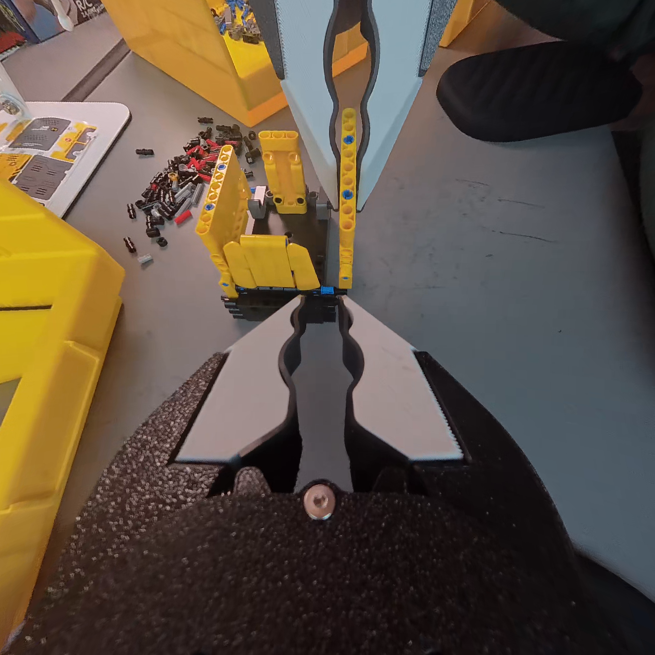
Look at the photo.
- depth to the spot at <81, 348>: 153 mm
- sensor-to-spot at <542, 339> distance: 186 mm
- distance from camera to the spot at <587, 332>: 186 mm
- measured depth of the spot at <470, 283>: 207 mm
